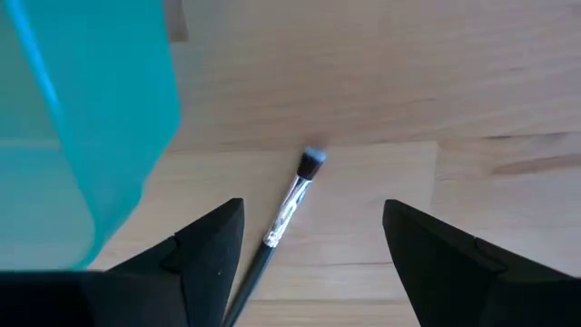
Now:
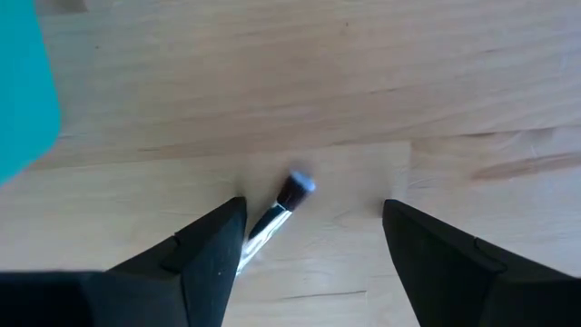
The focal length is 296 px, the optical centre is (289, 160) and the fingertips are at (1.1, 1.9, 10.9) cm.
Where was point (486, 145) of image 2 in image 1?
[503, 146]
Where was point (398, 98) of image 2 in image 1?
[430, 108]
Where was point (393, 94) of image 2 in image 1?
[426, 103]
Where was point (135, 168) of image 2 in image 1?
[218, 157]
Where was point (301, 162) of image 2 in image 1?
[344, 155]
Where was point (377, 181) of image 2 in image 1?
[408, 173]
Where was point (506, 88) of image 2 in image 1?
[522, 101]
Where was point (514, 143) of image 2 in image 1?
[527, 146]
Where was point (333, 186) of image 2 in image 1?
[370, 176]
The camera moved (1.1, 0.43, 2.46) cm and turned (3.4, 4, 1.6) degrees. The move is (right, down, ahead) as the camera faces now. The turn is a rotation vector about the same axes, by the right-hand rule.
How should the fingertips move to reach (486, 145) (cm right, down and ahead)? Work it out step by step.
Same point in image 1: (503, 146)
Lens distortion: small, but the parallax is too slight for a reliable depth
Depth: about 9.8 cm
Right of the camera = (x - centre x) * depth / focal length = (486 - 289) * 9.8 / 296 = 6.5 cm
Down from the camera = (y - centre y) * depth / focal length = (145 - 160) * 9.8 / 296 = -0.5 cm
Offset = (right, down, depth) - fingertips = (6.5, -0.5, 9.8) - (1.1, 1.9, 10.9) = (5.4, -2.4, -1.1) cm
Would the fingertips close on that exact spot? no
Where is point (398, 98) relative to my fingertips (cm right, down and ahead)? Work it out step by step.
Same point in image 1: (430, 108)
Lens distortion: small
Corrected for the turn = (430, 108) rotated by (-3.4, -4, -1.6) degrees = (403, 124)
Parallax in y = 124 - 98 = 26 px
Pixels from centre = 124 - 160 = -36 px
Depth = (focal length * move down - pixels from centre * move ahead) / parallax = (296 * 0.43 - (-36) * 2.46) / 26 = (127.28 - (-88.56)) / 26 = 215.84 / 26 = 8.3 cm
Right of the camera = (x - centre x) * depth / focal length = (398 - 289) * 8.3 / 296 = 3.1 cm
Down from the camera = (y - centre y) * depth / focal length = (98 - 160) * 8.3 / 296 = -1.7 cm
Offset = (right, down, depth) - fingertips = (3.1, -1.7, 8.3) - (1.1, 1.9, 10.9) = (2.0, -3.6, -2.6) cm
Would the fingertips close on that exact spot? no
